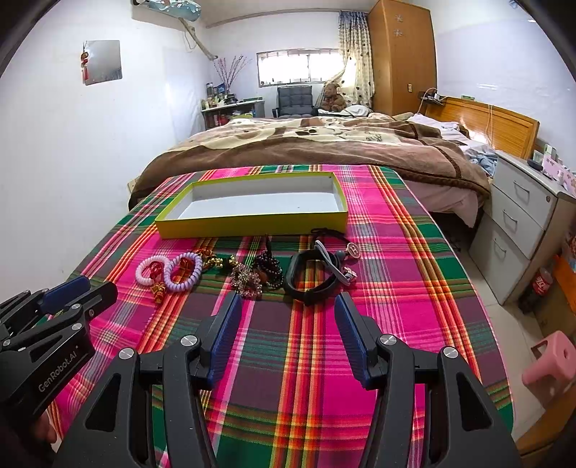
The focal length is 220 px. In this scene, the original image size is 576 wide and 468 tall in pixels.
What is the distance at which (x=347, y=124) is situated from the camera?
51.14 inches

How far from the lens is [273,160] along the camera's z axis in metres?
0.825

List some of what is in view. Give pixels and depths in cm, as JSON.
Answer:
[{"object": "plaid cloth", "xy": [396, 288], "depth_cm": 20.5}, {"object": "yellow tray", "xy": [252, 220], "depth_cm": 27.9}, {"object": "jewelry", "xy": [246, 273], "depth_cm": 22.4}]

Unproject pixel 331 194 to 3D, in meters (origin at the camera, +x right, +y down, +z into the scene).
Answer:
(0.080, -0.083, 0.379)

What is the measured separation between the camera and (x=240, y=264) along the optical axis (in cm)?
24.0

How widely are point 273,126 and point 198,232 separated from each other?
49.71 inches

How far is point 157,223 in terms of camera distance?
292 millimetres

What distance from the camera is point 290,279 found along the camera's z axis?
0.689 ft

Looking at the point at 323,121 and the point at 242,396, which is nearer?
the point at 242,396

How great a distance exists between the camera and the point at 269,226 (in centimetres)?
28.5

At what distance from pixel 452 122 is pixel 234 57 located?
109.53 inches

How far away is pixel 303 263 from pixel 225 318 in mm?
161

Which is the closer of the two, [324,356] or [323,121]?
[324,356]

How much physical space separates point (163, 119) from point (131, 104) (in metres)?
0.468

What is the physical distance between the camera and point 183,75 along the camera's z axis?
1.795 m

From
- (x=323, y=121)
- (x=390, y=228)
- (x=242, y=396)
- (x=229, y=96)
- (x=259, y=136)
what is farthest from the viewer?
(x=229, y=96)

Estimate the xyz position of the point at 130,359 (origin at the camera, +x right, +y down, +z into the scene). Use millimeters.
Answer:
(-57, 43, 58)

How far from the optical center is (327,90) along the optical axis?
2.289 m
